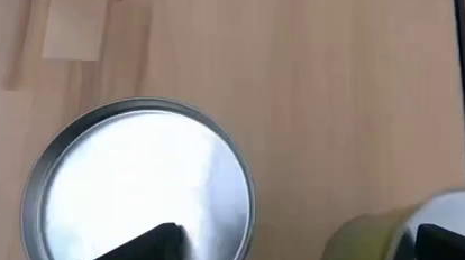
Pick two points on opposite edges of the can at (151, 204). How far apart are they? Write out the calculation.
Physical span ≈ 6.8 cm
Opposite edges: (32, 168), (250, 234)
Span in pixels = √((250 - 32)² + (234 - 168)²) = 228 px
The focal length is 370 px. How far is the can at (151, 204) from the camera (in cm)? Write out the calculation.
Distance from the camera = focal length × physical span / span in pixels = 370 × 6.8 / 228 = 11.0 cm
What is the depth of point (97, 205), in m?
0.111
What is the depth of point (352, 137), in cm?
21.7
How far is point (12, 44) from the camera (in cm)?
26.3
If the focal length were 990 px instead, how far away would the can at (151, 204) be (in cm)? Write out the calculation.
Distance from the camera = focal length × physical span / span in pixels = 990 × 6.8 / 228 = 29.5 cm
